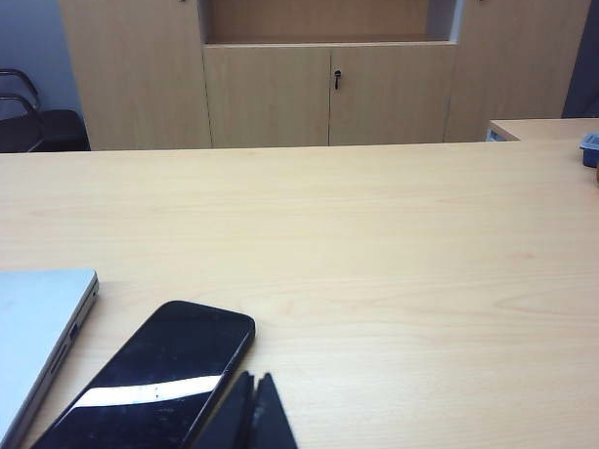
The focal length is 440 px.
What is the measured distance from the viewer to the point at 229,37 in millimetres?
2053

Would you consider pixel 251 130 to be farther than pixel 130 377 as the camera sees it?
Yes

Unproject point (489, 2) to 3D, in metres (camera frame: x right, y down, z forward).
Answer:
(0.739, -0.868, 1.731)

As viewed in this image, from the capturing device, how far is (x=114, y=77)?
177.1 cm

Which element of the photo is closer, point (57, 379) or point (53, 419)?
point (53, 419)

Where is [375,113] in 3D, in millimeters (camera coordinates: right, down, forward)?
(328, -478, 1909)

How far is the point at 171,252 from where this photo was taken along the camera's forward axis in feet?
1.439

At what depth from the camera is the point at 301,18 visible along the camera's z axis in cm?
211.3

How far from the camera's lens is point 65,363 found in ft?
1.019

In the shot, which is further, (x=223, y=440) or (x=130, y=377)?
(x=130, y=377)

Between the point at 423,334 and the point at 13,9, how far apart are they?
2.500 meters

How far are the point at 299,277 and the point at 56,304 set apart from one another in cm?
19.4

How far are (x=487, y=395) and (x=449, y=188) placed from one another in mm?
336

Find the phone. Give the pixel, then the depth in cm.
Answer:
(149, 387), 27.9 cm

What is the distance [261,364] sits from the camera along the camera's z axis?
0.309 m

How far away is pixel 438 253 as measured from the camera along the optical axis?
0.436 metres

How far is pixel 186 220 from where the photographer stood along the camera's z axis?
0.500m

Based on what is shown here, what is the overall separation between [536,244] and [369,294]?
198 mm
